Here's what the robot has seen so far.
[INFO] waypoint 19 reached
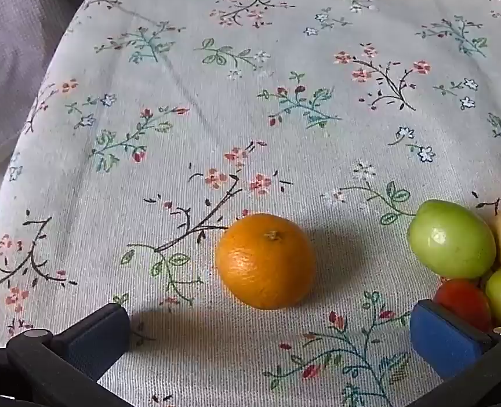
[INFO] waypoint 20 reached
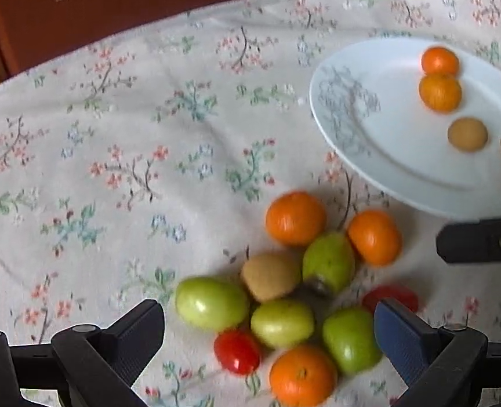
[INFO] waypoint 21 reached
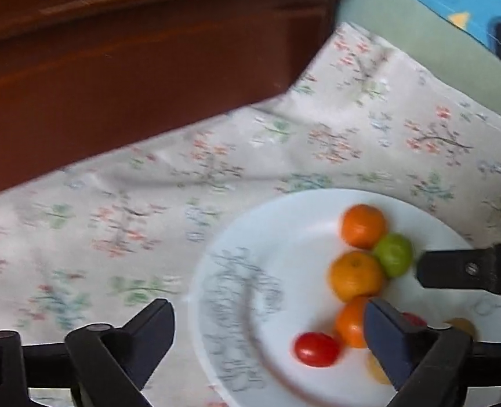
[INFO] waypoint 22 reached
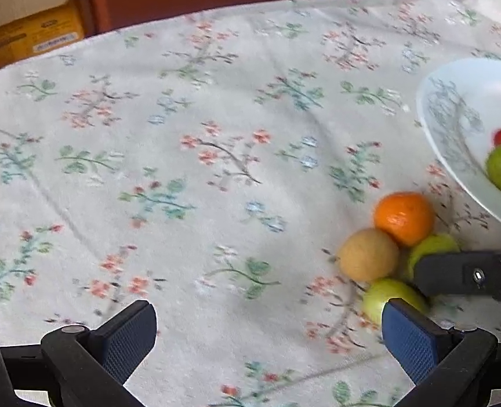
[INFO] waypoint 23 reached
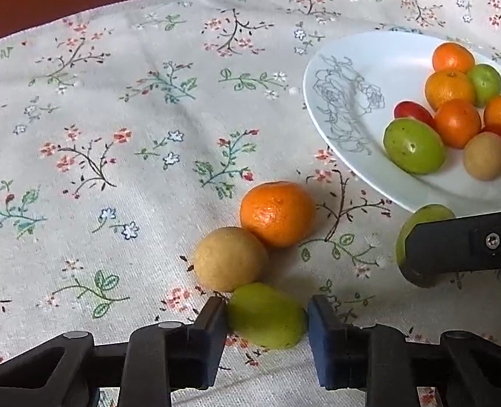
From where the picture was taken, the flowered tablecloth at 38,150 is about 0.23 meters away.
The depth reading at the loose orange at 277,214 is 0.18 meters.
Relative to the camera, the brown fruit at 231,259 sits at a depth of 0.17 meters.
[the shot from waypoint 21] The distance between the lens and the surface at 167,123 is 0.36 meters.
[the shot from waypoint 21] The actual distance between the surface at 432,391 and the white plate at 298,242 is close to 0.23 meters.
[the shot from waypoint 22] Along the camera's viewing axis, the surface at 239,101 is 0.29 meters out.
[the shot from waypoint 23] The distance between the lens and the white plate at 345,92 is 0.26 meters.
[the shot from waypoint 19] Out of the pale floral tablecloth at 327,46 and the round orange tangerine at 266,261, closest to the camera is the round orange tangerine.
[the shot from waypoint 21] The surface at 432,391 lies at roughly 0.07 meters from the camera.
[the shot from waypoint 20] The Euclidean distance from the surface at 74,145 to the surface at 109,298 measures 0.13 meters.
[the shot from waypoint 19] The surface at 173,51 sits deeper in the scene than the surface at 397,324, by 0.10 meters.
